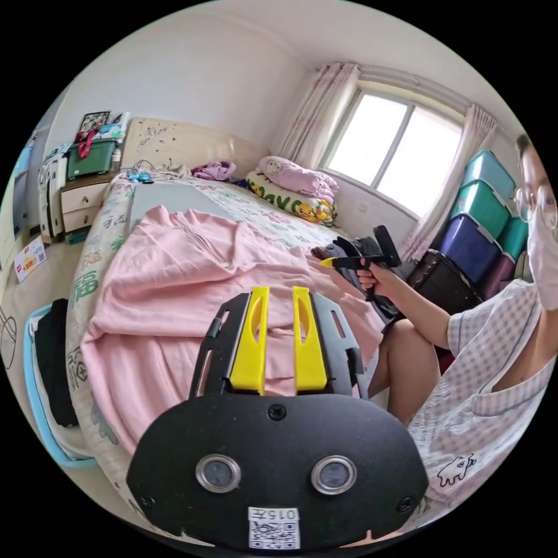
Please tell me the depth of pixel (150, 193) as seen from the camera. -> Roughly 0.704m from the viewpoint.
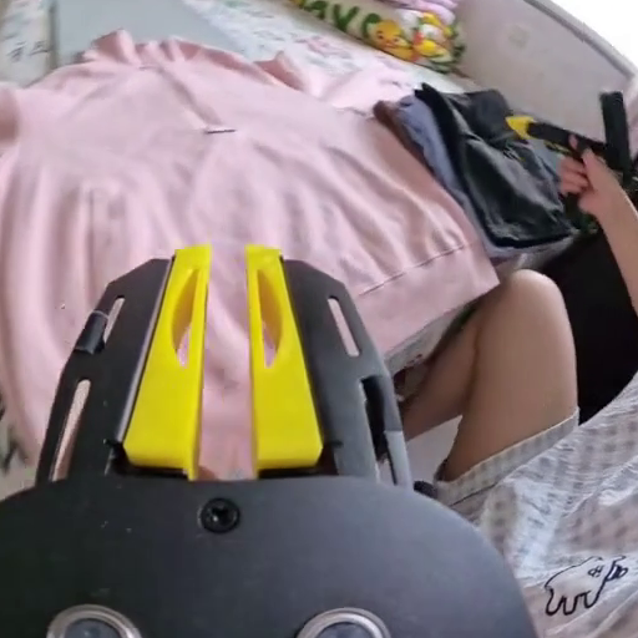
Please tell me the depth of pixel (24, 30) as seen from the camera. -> Roughly 0.482m from the viewpoint.
